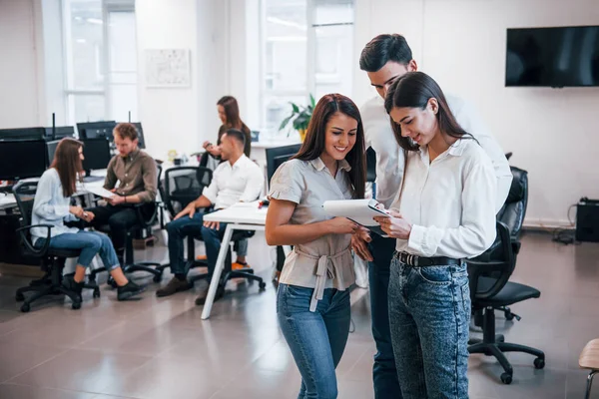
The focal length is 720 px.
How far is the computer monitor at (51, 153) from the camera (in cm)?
653.1
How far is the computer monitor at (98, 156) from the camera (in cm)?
722.3
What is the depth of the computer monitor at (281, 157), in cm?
526.6
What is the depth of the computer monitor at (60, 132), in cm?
809.4
